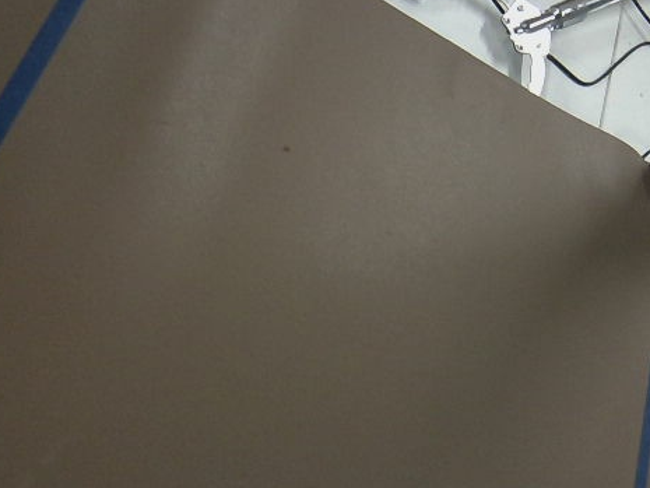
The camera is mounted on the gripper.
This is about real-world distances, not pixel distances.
Q: What's the as-the-crow-flies distance from the spot at (x=155, y=367) to the spot at (x=366, y=34)?
A: 8.5 in
Q: Tell me the distance from the viewpoint to the spot at (x=154, y=455).
A: 11.1 in
Q: Check: the spot at (x=373, y=259) nearer than 19 in to camera?
A: yes
Q: What's the as-the-crow-flies distance from the spot at (x=566, y=358) to the spot at (x=287, y=38)?
A: 9.6 in
Q: depth of the spot at (x=566, y=358)
A: 14.9 in
